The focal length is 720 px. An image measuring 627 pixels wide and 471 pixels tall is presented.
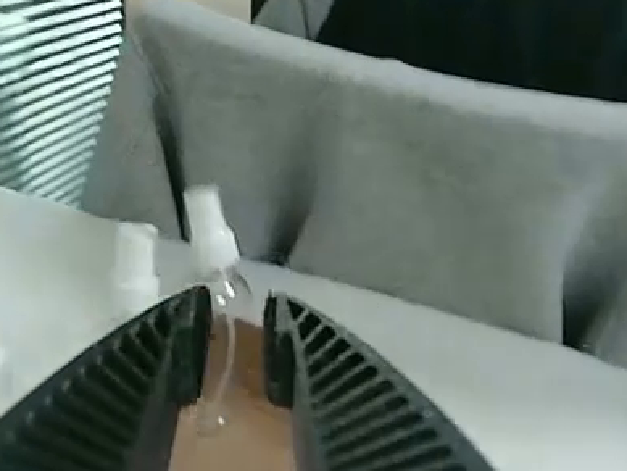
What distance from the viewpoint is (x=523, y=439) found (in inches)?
17.61

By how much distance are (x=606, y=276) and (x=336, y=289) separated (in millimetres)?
186

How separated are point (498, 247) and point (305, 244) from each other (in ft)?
0.463

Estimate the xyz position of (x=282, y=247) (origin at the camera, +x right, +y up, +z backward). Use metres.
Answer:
(-0.024, -0.009, -0.570)

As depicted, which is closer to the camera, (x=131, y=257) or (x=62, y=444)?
(x=62, y=444)

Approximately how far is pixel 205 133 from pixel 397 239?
0.163 m

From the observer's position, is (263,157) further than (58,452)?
Yes

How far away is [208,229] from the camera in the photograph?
351 mm

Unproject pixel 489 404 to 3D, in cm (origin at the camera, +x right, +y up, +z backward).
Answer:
(10.9, -10.4, -46.9)

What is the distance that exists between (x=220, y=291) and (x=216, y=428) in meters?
0.097

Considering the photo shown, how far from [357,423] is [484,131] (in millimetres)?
384

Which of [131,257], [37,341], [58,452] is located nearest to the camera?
[58,452]

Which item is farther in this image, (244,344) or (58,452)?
(244,344)

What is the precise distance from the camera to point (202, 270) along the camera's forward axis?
35.6cm

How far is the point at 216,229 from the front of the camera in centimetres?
35.3

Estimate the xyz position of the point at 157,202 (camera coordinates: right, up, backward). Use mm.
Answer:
(-129, 27, -590)

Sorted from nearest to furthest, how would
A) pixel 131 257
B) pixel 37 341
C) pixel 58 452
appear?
pixel 58 452, pixel 131 257, pixel 37 341

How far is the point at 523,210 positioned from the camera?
48.8 cm

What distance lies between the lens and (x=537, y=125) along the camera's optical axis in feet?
1.452

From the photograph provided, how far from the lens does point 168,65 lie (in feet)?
1.722

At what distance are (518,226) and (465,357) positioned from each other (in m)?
0.095

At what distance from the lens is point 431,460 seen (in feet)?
0.304

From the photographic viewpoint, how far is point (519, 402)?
47.4 centimetres
